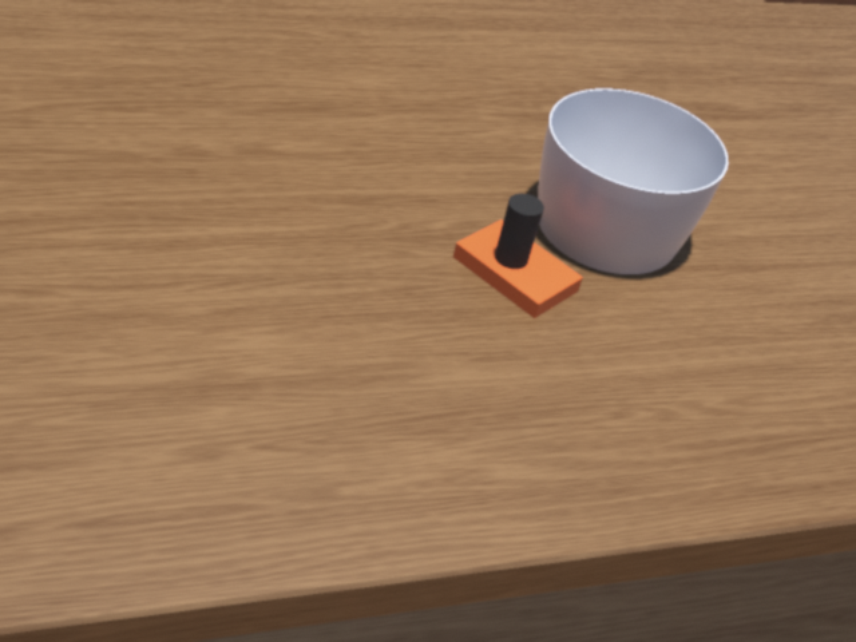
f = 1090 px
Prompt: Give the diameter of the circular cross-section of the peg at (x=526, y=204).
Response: 2.1 centimeters

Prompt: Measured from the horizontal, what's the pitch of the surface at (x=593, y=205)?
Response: 85°

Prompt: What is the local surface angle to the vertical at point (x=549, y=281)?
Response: 90°

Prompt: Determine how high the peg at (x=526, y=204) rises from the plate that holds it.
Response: 4.1 centimeters

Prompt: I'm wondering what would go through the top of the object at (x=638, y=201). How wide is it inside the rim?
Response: 11.2 centimeters

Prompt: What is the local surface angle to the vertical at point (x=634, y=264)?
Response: 12°

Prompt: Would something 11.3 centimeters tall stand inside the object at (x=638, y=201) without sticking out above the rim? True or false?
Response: false

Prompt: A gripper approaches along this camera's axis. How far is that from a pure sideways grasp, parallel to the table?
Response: 42°

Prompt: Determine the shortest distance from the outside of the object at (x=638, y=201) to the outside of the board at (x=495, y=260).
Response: 1.9 centimeters

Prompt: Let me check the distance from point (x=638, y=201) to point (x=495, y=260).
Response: 9.2 centimeters

